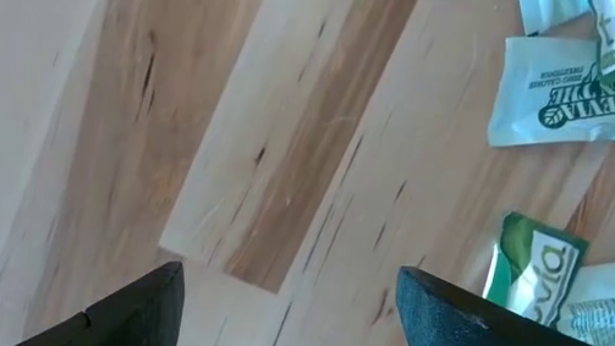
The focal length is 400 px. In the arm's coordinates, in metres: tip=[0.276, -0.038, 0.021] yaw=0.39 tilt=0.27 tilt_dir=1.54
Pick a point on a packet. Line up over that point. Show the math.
Packet: at (555, 105)
Where the gripper would land: (282, 265)
Error right in the picture ≈ 0.093 m
Error up in the picture ≈ 0.054 m
Picture right, in the arm's axes = (cos(yaw), sin(yaw)) = (cos(0.39), sin(0.39)) = (0.925, 0.380)
Picture up, in the arm's axes = (-sin(yaw), cos(yaw)) = (-0.380, 0.925)
Move = error right · picture right + error up · picture up = 0.093 · (0.925, 0.380) + 0.054 · (-0.380, 0.925) = (0.066, 0.085) m
New position = tip + move = (0.276, -0.038) + (0.066, 0.085) = (0.342, 0.047) m
Length of the move = √(0.066² + 0.085²) = 0.108 m
Lined up before moving (within 0.02 m)? 0.108 ≥ 0.02, so no
